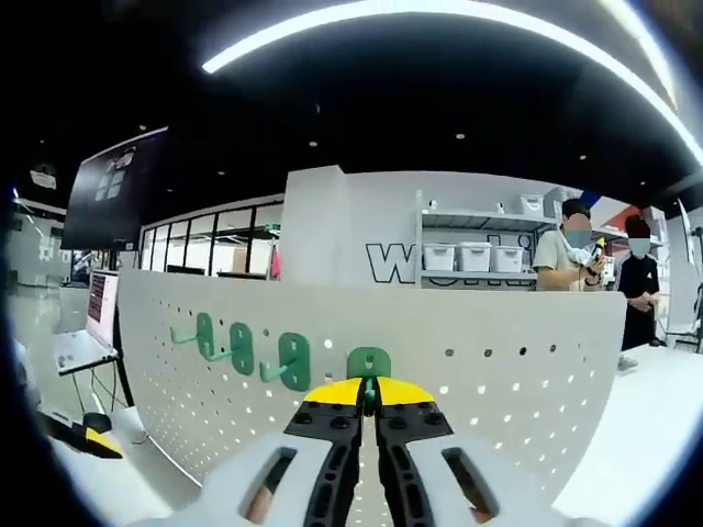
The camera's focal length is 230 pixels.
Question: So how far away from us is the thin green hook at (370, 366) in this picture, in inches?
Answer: 4.8 inches.

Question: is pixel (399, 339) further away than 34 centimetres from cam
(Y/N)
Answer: N.

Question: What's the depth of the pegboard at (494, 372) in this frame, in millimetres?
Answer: 122 millimetres.

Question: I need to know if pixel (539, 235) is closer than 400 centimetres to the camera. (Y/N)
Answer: Y.

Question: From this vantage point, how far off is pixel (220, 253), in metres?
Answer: 3.697 metres.

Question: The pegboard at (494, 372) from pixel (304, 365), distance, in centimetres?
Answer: 12.9 centimetres.

